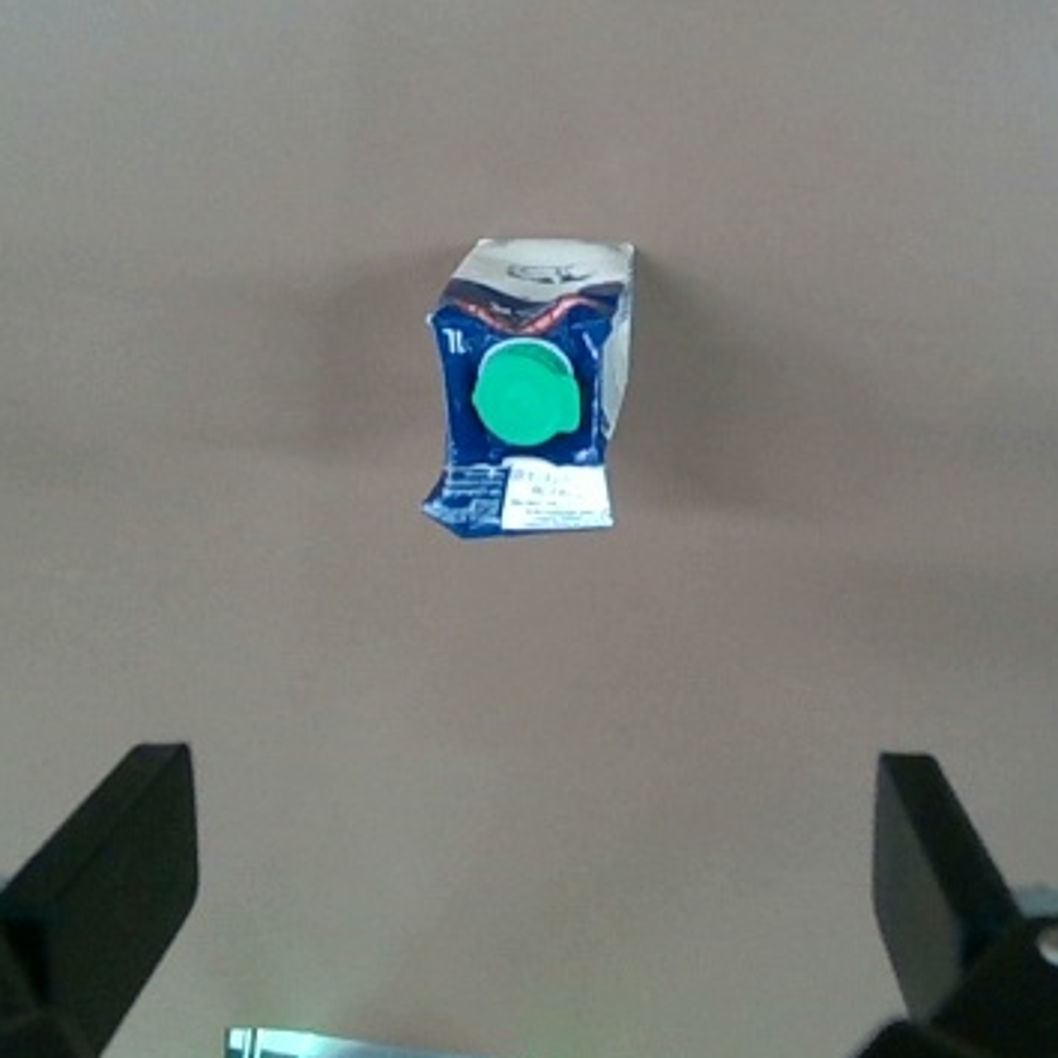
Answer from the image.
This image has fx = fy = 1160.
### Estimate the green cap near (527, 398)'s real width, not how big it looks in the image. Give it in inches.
1.3 inches

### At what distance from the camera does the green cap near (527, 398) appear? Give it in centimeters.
36.5 centimeters

